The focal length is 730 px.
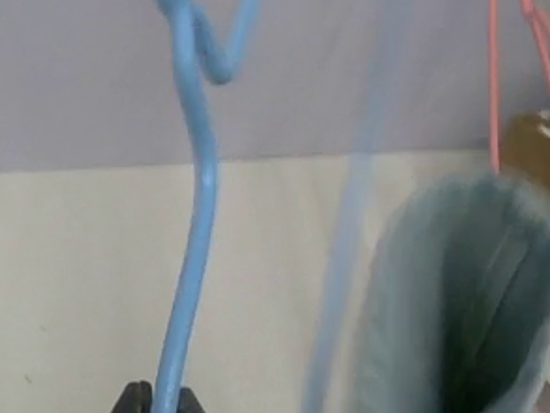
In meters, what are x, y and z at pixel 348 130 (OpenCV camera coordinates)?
(0.075, -0.078, 0.812)

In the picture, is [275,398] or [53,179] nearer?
[275,398]

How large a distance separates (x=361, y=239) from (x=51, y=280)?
1.049 ft

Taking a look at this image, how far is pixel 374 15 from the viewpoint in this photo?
0.69m

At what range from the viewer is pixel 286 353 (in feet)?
2.25

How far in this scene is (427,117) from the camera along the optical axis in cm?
82.1

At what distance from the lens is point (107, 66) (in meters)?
0.67

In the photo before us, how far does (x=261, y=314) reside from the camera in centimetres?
70.8

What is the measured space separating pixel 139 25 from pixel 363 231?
1.024ft

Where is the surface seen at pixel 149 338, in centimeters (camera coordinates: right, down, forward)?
(-11.8, 12.4, 67.1)

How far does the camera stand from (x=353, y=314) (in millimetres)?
725

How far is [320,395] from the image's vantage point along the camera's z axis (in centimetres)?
66.7

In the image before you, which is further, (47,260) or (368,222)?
(368,222)

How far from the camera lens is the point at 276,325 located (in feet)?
2.31

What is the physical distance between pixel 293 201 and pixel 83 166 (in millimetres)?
227

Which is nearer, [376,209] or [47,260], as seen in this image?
[47,260]

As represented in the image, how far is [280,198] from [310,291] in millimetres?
116
